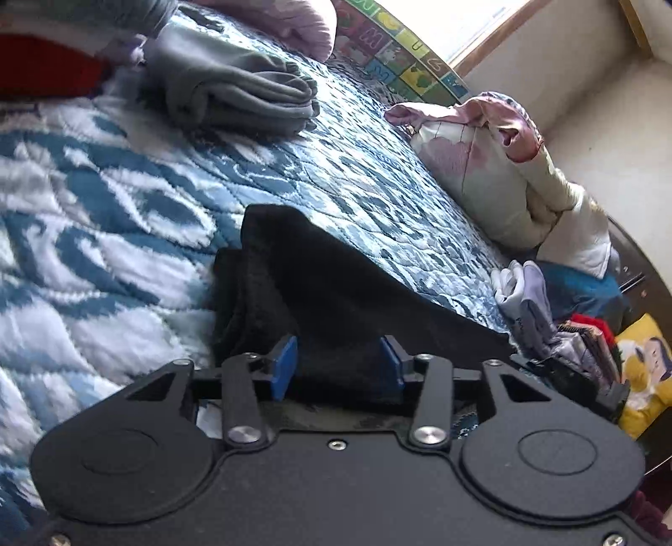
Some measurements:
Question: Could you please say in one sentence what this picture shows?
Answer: A gripper is positioned in front of a bed with clothes and other fabric items laid out on it.

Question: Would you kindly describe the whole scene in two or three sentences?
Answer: The view tilts across a bed with a patterned quilted cover, on which dark and grey folded fabrics are lying. Bundled bedding and more stacked clothes sit toward the far right, near a bright window and a plain wall. The dark jaws of a gripper fill the bottom of the view.

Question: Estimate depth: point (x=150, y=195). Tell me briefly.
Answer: 18.3 centimetres.

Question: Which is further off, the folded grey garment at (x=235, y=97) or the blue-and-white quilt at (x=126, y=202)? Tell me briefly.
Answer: The folded grey garment is the farther one.

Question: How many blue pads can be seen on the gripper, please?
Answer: Two blue pads

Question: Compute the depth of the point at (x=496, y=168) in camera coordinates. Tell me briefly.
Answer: It's 84.3 centimetres away.

